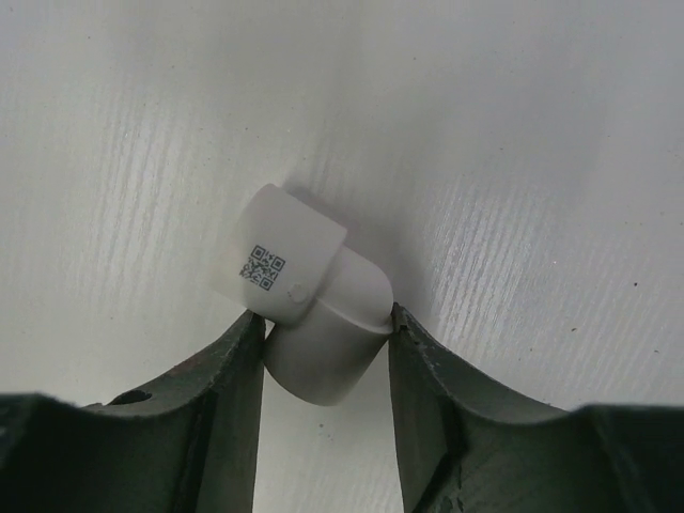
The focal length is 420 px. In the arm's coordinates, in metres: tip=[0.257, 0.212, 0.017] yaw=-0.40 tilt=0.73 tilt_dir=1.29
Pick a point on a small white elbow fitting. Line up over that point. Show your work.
Small white elbow fitting: pixel (289, 267)
Where the gripper would land: (331, 316)
Error right in the image ≈ -0.007 m
Error up in the image ≈ 0.024 m
Image right, in the arm's axes = (cos(yaw), sin(yaw)) = (cos(-0.40), sin(-0.40)) = (0.921, -0.389)
Image up, in the arm's axes = (-sin(yaw), cos(yaw)) = (0.389, 0.921)
Move = error right * image right + error up * image up = -0.007 * (0.921, -0.389) + 0.024 * (0.389, 0.921) = (0.003, 0.025) m
New position = tip + move = (0.257, 0.212) + (0.003, 0.025) = (0.260, 0.237) m
Distance to move = sqrt(0.003^2 + 0.025^2) = 0.025 m
Lined up before the move (within 0.02 m)? 0.025 >= 0.02, so no
